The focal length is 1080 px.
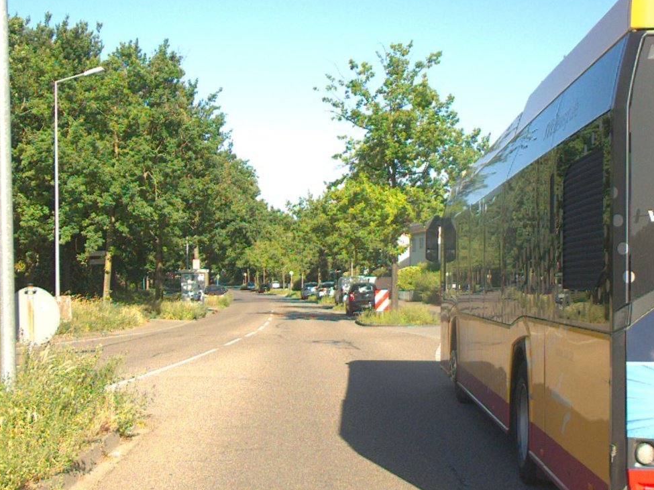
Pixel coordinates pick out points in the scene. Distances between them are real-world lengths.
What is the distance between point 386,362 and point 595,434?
15.4 metres

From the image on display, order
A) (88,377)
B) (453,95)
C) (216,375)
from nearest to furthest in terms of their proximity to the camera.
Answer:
(88,377), (216,375), (453,95)

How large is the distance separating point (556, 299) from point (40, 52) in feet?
147

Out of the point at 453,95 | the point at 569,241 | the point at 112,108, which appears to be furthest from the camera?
the point at 112,108

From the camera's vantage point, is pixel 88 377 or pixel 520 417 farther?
pixel 88 377

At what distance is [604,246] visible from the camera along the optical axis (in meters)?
6.16

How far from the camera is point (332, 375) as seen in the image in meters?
18.4

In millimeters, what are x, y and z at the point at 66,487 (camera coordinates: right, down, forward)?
(-1832, 1623, 7513)

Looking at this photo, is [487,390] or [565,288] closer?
[565,288]

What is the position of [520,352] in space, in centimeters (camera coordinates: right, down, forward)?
(160, 84, 896)

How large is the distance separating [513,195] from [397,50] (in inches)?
1348

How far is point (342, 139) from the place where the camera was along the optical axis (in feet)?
137

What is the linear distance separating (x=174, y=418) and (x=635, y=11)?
8.13 metres

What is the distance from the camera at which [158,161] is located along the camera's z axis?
1753 inches

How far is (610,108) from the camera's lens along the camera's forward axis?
19.0 feet

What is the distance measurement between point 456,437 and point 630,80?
20.7 feet

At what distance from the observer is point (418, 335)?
104 ft

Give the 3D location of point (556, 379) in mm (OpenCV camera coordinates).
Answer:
(1546, 863, 7326)

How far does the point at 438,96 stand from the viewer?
4386cm

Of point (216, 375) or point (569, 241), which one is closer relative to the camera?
point (569, 241)

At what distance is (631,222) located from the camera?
209 inches

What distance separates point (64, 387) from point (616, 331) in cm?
582

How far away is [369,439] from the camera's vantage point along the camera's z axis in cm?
1087
